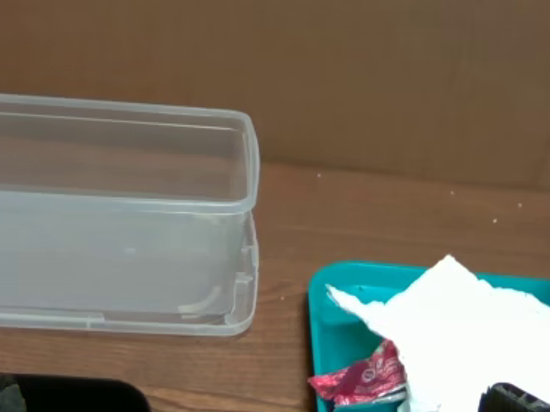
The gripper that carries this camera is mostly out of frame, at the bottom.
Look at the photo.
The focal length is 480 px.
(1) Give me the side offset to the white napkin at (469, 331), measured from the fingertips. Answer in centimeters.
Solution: Right 15.0 cm.
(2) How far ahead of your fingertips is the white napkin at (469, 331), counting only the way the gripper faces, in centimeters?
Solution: Approx. 19.8 cm.
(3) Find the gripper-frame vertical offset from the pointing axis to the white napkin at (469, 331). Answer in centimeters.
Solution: Down 13.7 cm.
